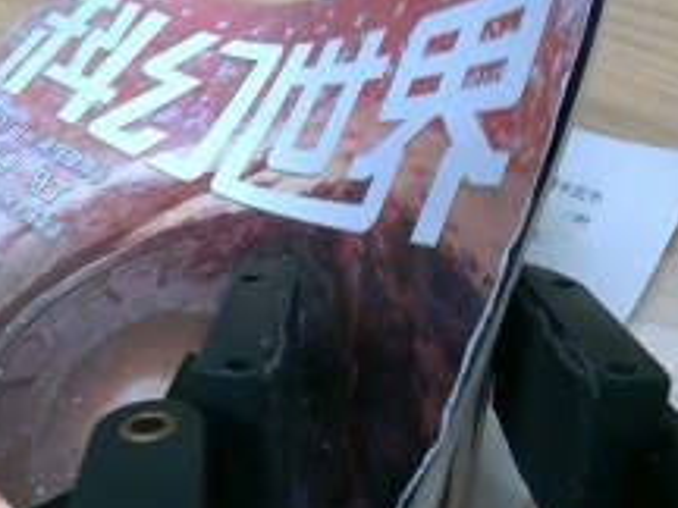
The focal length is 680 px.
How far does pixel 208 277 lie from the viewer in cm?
13.4

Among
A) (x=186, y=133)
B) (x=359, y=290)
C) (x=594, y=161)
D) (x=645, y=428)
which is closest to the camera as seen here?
(x=645, y=428)

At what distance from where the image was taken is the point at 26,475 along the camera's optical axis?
12.0 centimetres

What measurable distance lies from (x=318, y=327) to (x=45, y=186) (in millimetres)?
103

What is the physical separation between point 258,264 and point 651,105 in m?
0.101

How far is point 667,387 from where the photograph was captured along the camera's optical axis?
7.0 cm

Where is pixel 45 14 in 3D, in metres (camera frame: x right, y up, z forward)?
(-0.089, 0.072, 0.211)

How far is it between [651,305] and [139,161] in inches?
4.71

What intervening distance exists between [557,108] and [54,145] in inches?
5.40

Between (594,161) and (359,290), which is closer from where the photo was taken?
(359,290)

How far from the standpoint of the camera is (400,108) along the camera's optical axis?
116mm

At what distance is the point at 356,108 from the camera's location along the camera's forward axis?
0.429 feet

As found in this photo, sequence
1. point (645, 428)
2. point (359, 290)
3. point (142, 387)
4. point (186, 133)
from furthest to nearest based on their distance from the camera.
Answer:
point (186, 133), point (142, 387), point (359, 290), point (645, 428)

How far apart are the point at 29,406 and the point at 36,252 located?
0.043 metres

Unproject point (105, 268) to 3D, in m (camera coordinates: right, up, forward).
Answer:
(-0.051, -0.003, 0.149)

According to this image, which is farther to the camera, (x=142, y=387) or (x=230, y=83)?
(x=230, y=83)

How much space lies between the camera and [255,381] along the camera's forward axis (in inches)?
2.85

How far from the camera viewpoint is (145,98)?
0.593 ft

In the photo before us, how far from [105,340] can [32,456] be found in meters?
0.025

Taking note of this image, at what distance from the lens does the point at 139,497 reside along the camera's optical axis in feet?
0.193

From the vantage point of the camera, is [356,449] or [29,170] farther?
[29,170]

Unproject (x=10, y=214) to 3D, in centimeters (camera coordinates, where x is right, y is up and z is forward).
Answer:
(-8.1, 1.0, 16.9)

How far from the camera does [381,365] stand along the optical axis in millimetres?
92
